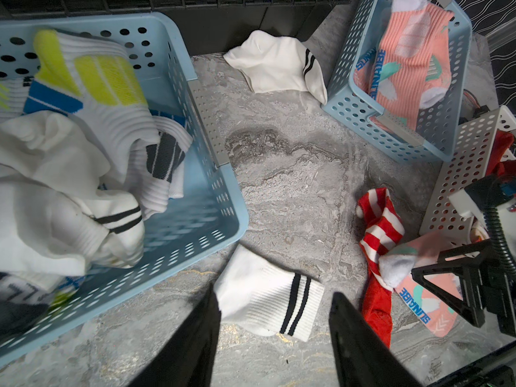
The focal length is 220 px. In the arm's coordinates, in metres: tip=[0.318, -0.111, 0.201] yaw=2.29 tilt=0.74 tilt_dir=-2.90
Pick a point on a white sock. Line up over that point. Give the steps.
White sock: at (268, 299)
Going straight down, the gripper lands at: (216, 253)
Offset right in the picture ≈ 0.065 m
Offset up in the picture ≈ -0.054 m
Picture right, in the arm's axes = (cos(yaw), sin(yaw)) = (cos(2.29), sin(2.29)) = (-0.659, 0.752)
Picture up, in the arm's axes = (-sin(yaw), cos(yaw)) = (-0.752, -0.659)
Move = offset right · picture right + offset up · picture up = 0.065 · (-0.659, 0.752) + (-0.054) · (-0.752, -0.659) = (-0.002, 0.084) m
New position = tip + move = (0.318, -0.111) + (-0.002, 0.084) = (0.316, -0.027) m
Length of the move = √((-0.002)² + 0.084²) = 0.084 m
Lined up before moving (within 0.02 m)? 0.084 ≥ 0.02, so no
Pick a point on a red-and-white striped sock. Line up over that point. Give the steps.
Red-and-white striped sock: at (375, 207)
Going straight down, the gripper lands at: (216, 253)
Offset right in the picture ≈ 0.239 m
Offset up in the picture ≈ 0.057 m
Picture right, in the arm's axes = (cos(yaw), sin(yaw)) = (cos(2.29), sin(2.29)) = (-0.659, 0.752)
Picture up, in the arm's axes = (-sin(yaw), cos(yaw)) = (-0.752, -0.659)
Move = offset right · picture right + offset up · picture up = 0.239 · (-0.659, 0.752) + 0.057 · (-0.752, -0.659) = (-0.200, 0.142) m
New position = tip + move = (0.318, -0.111) + (-0.200, 0.142) = (0.118, 0.031) m
Length of the move = √((-0.200)² + 0.142²) = 0.245 m
Lined up before moving (within 0.02 m)? 0.245 ≥ 0.02, so no
